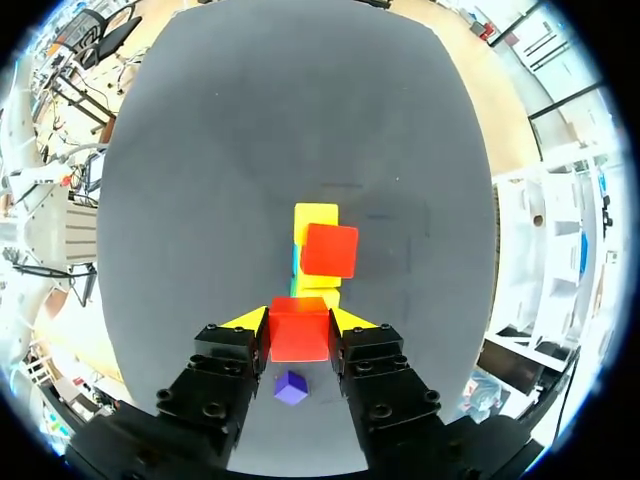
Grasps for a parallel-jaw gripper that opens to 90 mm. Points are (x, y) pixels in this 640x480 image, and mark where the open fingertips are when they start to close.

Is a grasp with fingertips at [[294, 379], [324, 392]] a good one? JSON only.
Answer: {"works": false, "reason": "finger_hits_object"}

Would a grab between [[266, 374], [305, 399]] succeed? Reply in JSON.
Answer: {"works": true}

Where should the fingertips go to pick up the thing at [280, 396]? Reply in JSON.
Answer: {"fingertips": [[272, 398], [305, 365]]}

